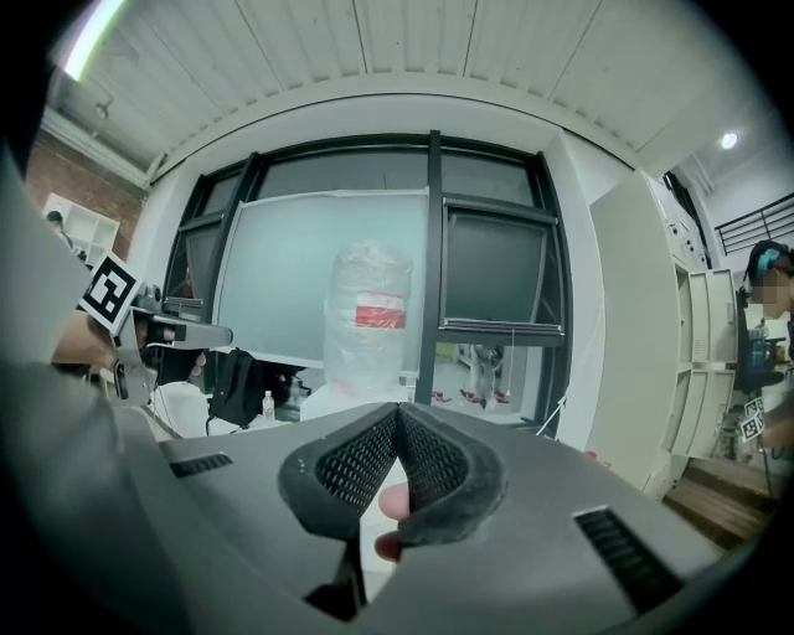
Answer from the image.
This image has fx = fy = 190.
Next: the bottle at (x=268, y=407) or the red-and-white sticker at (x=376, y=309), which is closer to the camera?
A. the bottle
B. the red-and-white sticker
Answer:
B
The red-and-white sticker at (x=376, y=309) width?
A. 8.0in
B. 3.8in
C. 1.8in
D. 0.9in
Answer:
B
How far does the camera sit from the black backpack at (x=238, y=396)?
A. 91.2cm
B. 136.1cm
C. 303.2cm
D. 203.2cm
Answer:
A
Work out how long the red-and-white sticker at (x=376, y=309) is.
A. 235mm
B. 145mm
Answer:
B
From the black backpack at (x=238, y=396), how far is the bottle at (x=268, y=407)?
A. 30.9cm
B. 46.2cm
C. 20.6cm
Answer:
C
